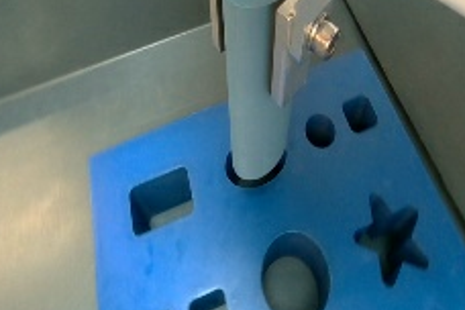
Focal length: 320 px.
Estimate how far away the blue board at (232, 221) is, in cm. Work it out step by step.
True span ≈ 24.2 cm
Opposite edges: (95, 224), (452, 217)
Span in the image = sqrt((452 - 95)^2 + (224 - 217)^2) = 357 px
Distance = focal length * true span / span in the image = 320 * 24.2 / 357 = 21.7 cm
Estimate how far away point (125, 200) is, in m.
0.227
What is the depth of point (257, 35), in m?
0.122
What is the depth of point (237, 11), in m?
0.116
